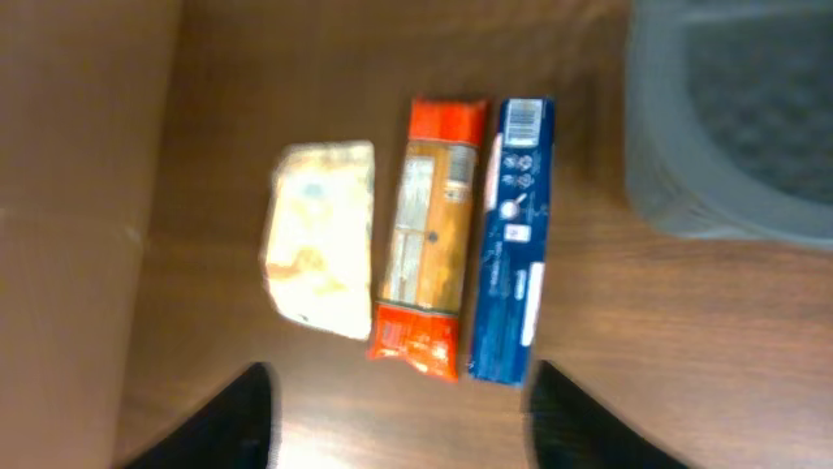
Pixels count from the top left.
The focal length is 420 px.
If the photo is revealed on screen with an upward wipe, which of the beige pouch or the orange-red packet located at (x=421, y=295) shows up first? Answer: the orange-red packet
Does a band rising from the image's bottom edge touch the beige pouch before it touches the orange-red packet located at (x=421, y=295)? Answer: no
